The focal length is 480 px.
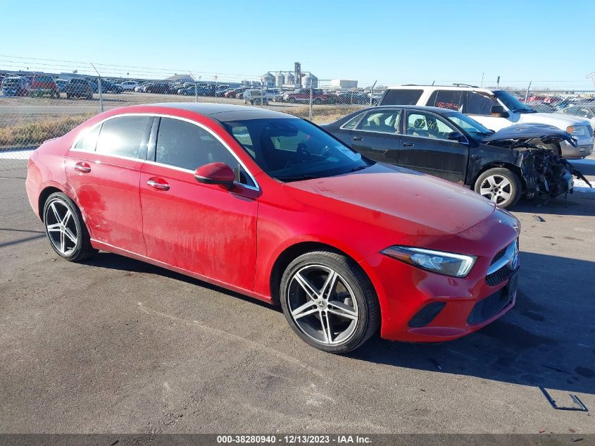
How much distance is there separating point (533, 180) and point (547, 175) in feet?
1.52

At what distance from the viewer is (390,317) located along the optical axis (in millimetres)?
3072

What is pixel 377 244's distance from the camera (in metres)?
3.06

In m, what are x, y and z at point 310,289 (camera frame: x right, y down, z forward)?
(0.09, 0.46, 3.37)

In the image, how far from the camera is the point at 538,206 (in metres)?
8.28

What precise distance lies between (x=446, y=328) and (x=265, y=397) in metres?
1.22

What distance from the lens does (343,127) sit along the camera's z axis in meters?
8.94

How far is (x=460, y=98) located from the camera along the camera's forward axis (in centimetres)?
1155

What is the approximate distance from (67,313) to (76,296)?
0.33 metres

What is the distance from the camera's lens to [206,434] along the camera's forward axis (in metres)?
2.57

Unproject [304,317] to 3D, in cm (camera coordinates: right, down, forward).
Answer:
(5, 68, 347)

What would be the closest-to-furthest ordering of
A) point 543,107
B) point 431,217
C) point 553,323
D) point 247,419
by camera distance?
point 247,419
point 431,217
point 553,323
point 543,107

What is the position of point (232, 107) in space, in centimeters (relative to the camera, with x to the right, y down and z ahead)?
(-62, -110, 459)

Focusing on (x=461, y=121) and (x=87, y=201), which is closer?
(x=87, y=201)

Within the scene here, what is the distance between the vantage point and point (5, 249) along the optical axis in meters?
5.35

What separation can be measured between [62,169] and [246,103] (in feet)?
77.5

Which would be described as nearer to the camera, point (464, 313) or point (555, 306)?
point (464, 313)

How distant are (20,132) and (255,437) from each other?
50.9ft

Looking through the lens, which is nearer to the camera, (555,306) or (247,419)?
(247,419)

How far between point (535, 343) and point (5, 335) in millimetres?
3903

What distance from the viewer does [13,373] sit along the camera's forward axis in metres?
3.09

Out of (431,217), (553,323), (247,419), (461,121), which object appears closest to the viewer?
(247,419)

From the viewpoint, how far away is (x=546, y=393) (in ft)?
9.80
